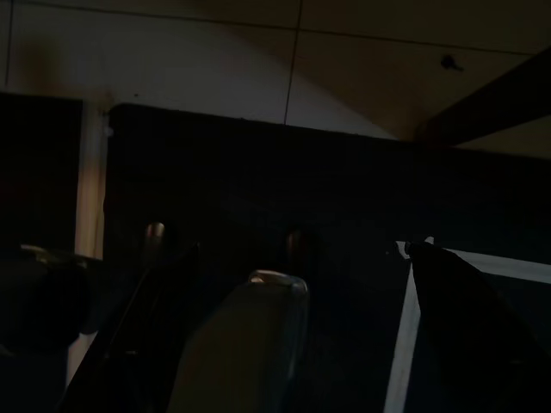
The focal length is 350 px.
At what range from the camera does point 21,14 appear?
0.72m

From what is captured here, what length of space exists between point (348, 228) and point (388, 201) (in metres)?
0.09

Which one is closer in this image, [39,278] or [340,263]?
[39,278]

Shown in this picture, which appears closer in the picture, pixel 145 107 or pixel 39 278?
pixel 39 278

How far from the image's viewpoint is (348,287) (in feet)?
2.13

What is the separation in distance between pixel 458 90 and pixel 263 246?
45.3 cm

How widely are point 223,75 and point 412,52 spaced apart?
354 mm

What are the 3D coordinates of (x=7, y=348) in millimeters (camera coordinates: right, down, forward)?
(-261, 143, 336)

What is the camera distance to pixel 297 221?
656mm

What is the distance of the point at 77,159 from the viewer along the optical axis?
2.280ft

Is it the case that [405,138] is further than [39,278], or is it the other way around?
[405,138]

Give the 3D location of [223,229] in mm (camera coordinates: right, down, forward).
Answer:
(-102, 53, 670)

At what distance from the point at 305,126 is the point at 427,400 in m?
0.56

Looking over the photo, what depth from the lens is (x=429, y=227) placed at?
632 mm

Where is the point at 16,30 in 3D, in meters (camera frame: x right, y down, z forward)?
(-0.534, -0.352, 0.715)

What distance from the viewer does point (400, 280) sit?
0.64m

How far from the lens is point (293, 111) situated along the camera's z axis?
65.5 cm

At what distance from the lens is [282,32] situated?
2.160ft

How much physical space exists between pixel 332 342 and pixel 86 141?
0.62 m

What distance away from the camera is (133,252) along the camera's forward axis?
2.259ft

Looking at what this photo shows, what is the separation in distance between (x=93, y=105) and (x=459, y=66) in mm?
699
